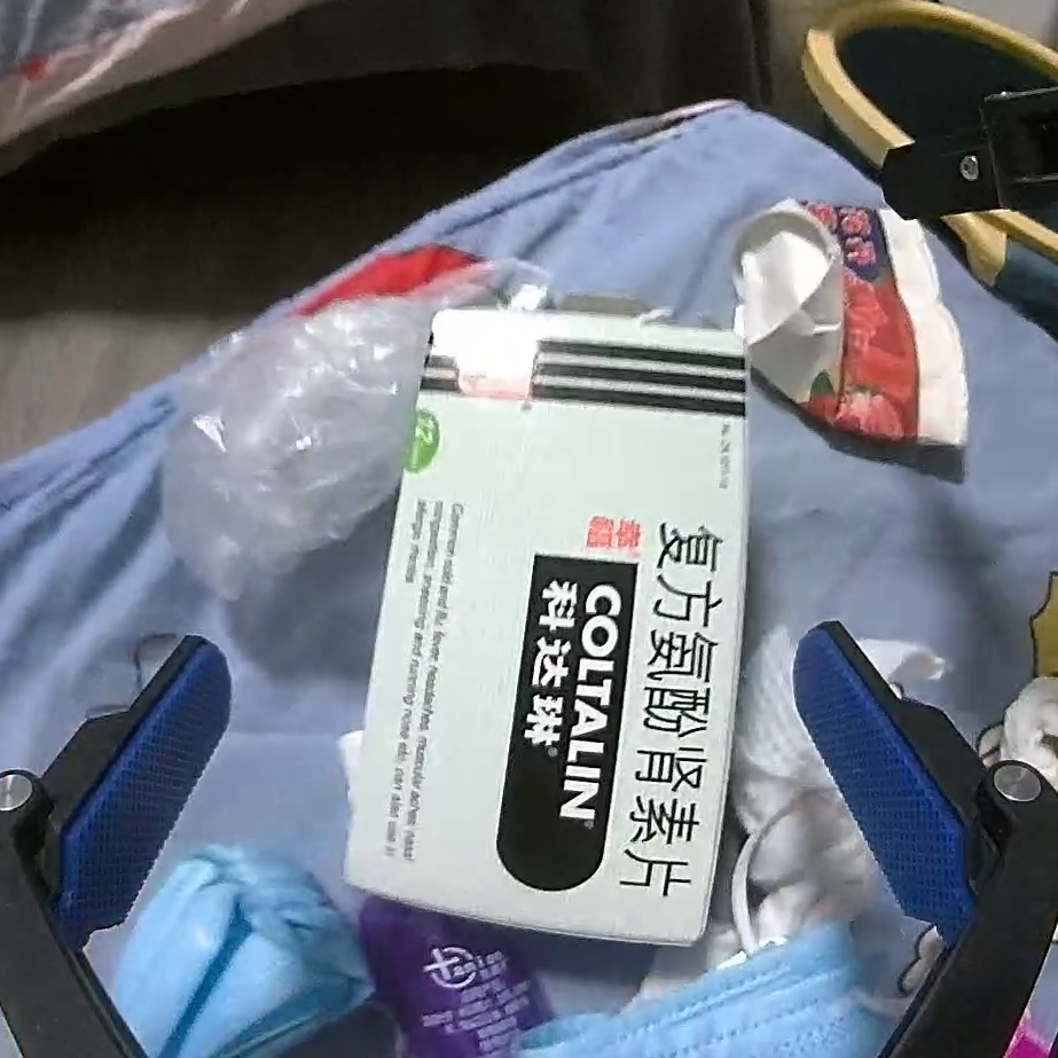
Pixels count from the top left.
Operator: For someone standing behind the camera and facing the same way, is the blue mask to their left or right of the purple sachet at pixel [453, 1004]?
Robot: Left
Operator: Seen from the camera, which direction should I sweep my arm to get from the blue mask over to the purple sachet at pixel [453, 1004]: left or right?
Robot: Right
